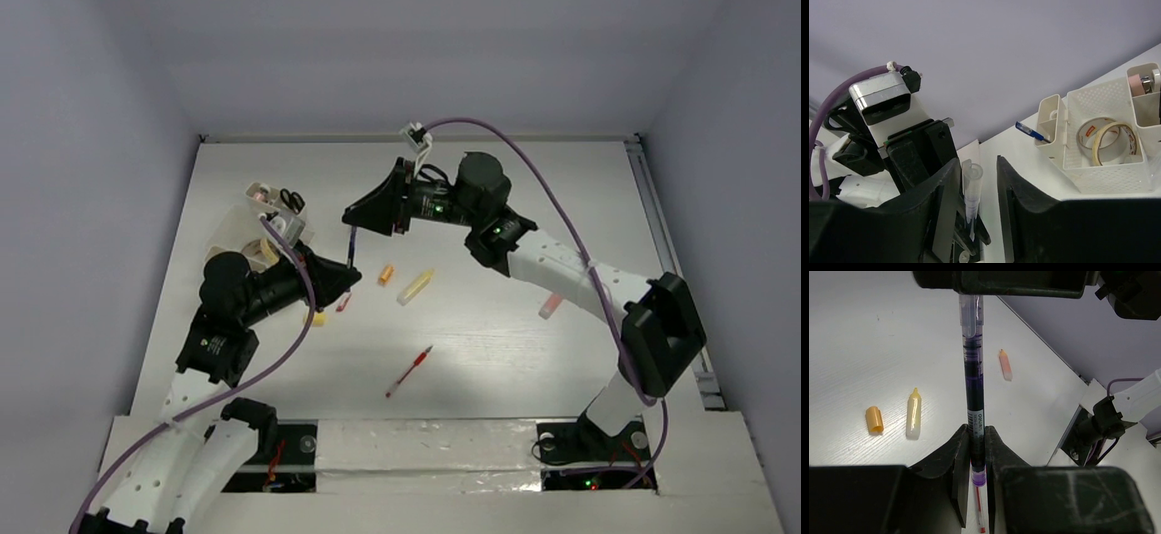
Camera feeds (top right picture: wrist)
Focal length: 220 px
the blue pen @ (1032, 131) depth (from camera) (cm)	40.4
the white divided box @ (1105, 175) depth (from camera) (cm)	35.4
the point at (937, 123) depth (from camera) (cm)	21.7
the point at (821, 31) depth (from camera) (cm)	50.0
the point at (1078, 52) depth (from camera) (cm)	57.2
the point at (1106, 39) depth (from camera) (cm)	55.2
